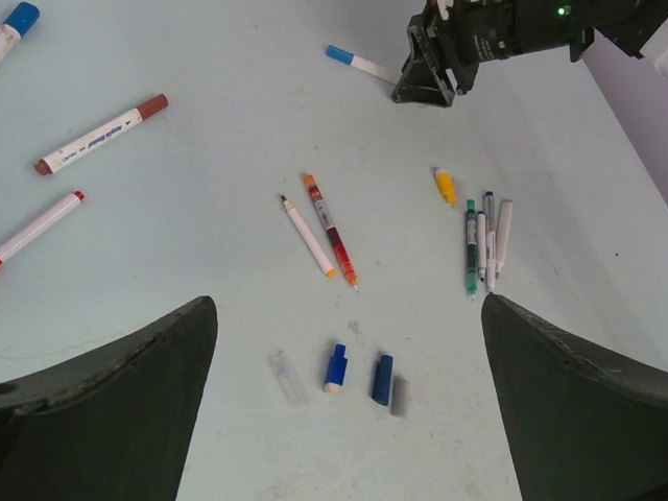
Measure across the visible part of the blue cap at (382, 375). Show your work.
Physical span ≈ 4.0 cm
Opposite edges: (379, 402), (385, 355)
Apparent span = sqrt((385 - 379)^2 + (402 - 355)^2) = 47 px
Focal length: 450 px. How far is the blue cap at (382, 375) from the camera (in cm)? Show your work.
Distance from the camera = focal length * physical span / apparent span = 450 * 4.0 / 47 = 38.3 cm
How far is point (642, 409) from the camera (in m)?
0.066
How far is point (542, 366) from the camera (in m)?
0.102
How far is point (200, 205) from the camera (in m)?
0.383
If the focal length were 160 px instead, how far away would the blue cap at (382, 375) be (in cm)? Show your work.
Distance from the camera = focal length * physical span / apparent span = 160 * 4.0 / 47 = 13.6 cm
